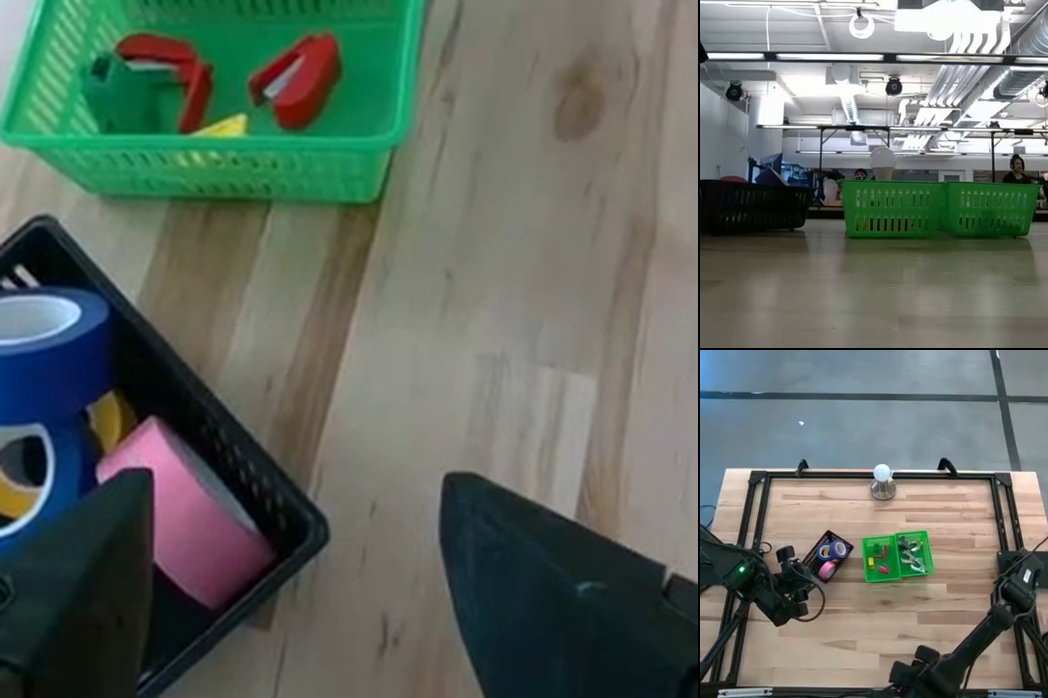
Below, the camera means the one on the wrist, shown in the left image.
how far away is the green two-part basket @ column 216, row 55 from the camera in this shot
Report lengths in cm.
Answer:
36.2 cm
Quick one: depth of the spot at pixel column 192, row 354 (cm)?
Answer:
31.0 cm
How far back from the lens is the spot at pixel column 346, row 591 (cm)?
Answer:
27.3 cm
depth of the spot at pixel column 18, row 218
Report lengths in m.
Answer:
0.343 m
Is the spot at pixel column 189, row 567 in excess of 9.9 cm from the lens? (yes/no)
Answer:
yes
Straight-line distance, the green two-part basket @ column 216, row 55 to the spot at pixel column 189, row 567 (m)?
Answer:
0.240 m
